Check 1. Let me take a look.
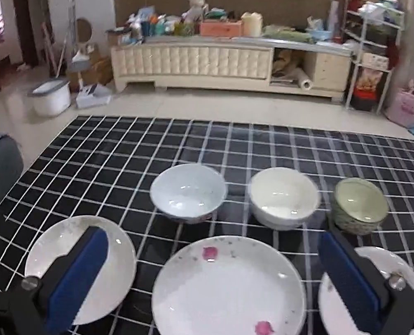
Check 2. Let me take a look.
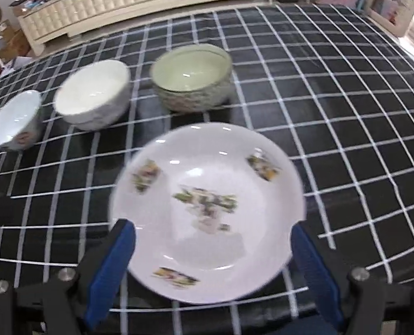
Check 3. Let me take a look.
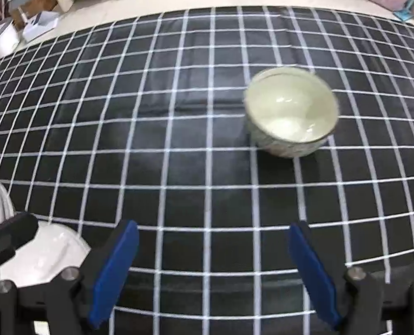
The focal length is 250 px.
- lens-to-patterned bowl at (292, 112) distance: 28.6 cm
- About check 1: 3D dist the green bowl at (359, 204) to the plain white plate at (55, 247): 51.4 cm
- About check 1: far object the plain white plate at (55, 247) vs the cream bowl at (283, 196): the cream bowl
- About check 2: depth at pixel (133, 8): 133.7 cm
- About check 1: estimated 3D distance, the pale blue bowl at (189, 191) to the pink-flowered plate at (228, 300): 19.1 cm
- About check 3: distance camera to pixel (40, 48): 43.0 cm
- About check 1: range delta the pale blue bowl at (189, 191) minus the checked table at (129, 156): -10.3 cm
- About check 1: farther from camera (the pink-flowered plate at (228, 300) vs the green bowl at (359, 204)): the green bowl
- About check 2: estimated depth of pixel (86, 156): 30.1 cm
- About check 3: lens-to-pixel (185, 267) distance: 23.8 cm
